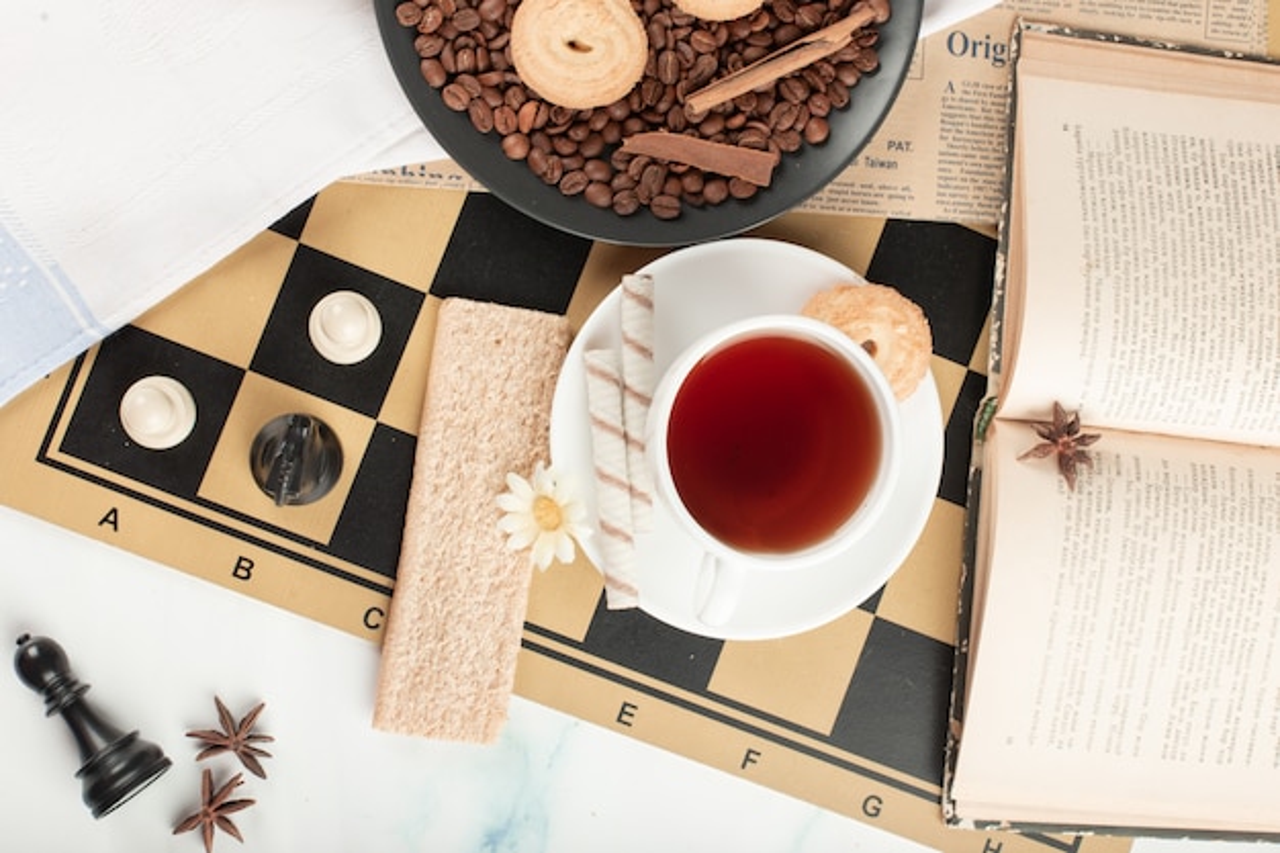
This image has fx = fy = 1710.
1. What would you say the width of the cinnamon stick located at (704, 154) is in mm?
10 mm
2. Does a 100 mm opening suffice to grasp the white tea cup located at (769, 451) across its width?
yes
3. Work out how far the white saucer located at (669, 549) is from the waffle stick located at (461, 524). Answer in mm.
85 mm
